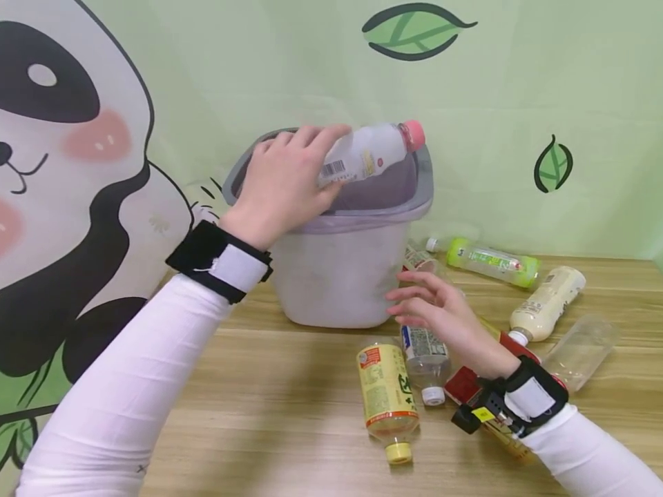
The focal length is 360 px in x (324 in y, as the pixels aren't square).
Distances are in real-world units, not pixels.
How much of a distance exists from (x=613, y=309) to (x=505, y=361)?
42.7 cm

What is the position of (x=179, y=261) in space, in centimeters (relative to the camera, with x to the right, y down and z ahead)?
(-12.2, 1.2, 30.7)

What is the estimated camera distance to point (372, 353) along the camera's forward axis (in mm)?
508

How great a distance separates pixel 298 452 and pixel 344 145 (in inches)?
16.97

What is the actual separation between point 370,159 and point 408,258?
0.316 m

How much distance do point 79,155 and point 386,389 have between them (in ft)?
1.763

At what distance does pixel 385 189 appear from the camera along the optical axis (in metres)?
0.645

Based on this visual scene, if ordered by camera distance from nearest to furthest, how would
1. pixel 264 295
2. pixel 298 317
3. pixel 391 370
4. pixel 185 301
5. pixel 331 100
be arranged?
1. pixel 185 301
2. pixel 391 370
3. pixel 331 100
4. pixel 298 317
5. pixel 264 295

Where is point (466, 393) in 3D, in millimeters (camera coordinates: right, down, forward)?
(181, 217, 462)

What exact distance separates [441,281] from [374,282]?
0.107 m

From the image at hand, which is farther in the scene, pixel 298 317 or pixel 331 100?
pixel 298 317

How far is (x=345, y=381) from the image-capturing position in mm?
543

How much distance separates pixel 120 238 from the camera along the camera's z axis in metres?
0.603

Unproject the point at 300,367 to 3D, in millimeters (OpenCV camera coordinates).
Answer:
(-46, 206, 567)

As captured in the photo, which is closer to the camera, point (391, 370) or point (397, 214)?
point (397, 214)

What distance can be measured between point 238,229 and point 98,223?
362mm

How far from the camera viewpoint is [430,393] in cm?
47.3

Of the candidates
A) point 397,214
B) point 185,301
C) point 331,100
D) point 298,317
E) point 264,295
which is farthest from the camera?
point 264,295

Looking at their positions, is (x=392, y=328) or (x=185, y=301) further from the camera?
(x=392, y=328)

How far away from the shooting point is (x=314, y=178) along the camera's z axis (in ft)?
1.145

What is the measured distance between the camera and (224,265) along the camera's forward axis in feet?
0.993

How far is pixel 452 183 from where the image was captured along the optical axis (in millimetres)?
620

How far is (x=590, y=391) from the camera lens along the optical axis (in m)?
0.493
